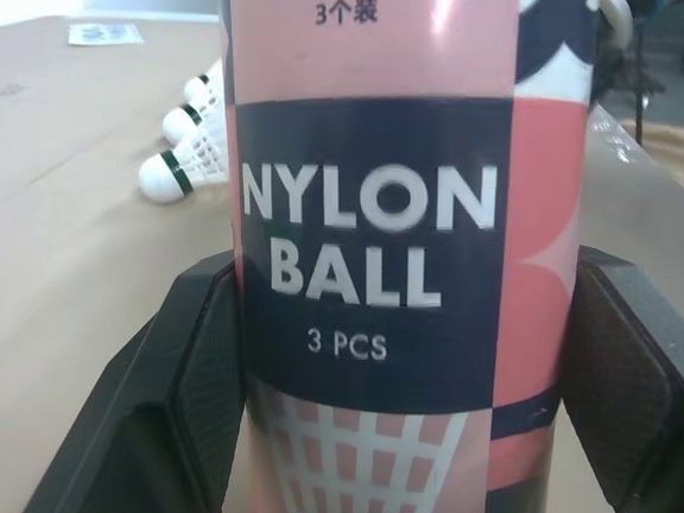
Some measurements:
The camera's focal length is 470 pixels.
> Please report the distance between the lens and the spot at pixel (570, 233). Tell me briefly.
6.8 cm.
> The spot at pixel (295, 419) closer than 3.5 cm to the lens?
No.
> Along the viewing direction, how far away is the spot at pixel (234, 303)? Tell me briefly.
About 7.8 cm.
